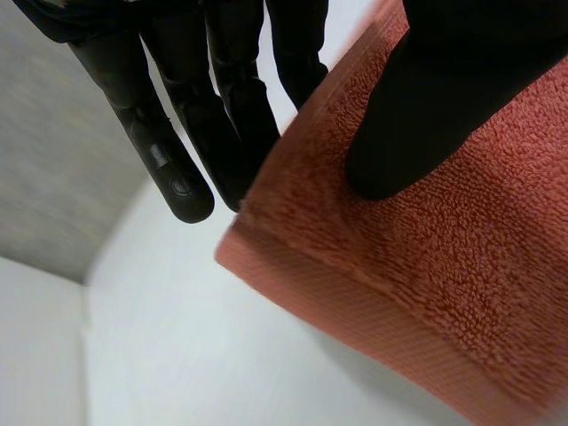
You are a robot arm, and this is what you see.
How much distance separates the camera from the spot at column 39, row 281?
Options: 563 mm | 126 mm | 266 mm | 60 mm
563 mm
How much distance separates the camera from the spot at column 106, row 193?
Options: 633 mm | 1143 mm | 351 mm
633 mm
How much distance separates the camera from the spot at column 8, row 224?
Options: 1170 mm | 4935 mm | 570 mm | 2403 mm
570 mm
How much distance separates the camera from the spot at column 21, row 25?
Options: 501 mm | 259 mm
501 mm
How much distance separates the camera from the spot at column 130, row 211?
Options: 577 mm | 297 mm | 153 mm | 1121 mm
577 mm
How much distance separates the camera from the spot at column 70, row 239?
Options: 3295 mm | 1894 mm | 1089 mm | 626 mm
626 mm
